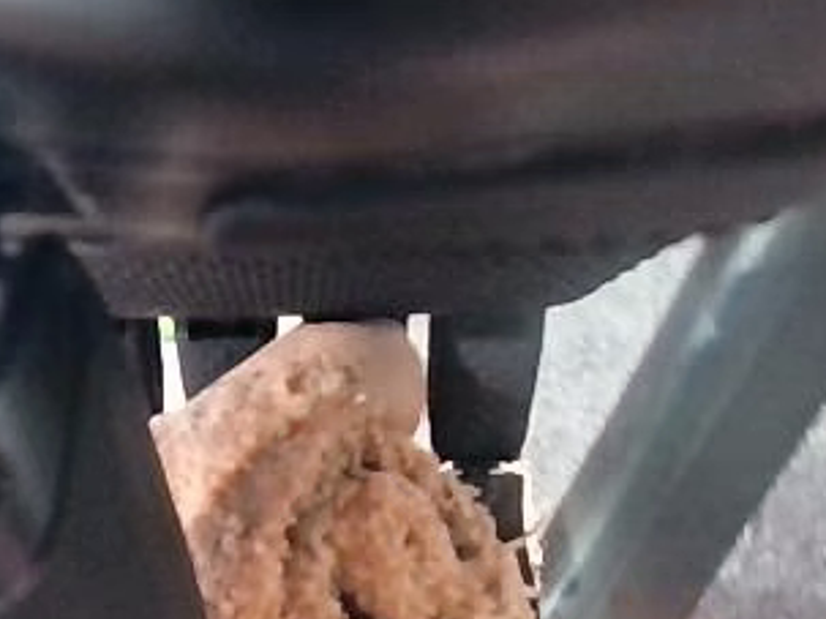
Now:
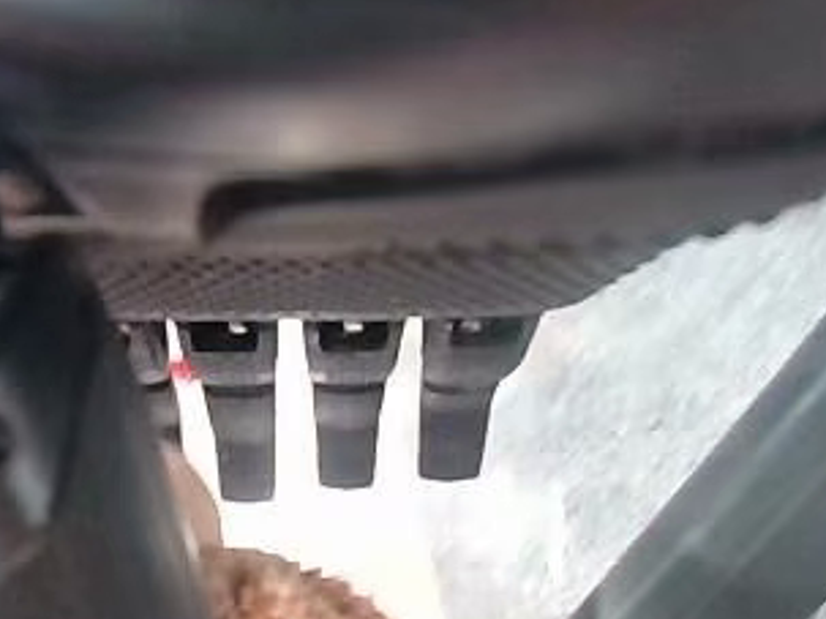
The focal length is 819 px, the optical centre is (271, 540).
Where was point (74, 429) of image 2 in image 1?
on the gripper
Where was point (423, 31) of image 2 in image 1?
on the gripper
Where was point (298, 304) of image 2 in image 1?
on the gripper
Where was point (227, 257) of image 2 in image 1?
on the gripper
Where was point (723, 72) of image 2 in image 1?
on the gripper
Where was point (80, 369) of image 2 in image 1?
on the gripper
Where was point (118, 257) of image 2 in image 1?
on the gripper
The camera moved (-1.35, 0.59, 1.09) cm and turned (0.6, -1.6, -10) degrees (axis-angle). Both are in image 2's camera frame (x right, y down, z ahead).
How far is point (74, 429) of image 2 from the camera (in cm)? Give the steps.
In image 1: it moves with the camera, so can't triangulate
Estimated depth ≈ 6.3 cm
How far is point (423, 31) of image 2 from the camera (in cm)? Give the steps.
In image 1: it moves with the camera, so can't triangulate
Estimated depth ≈ 4.6 cm
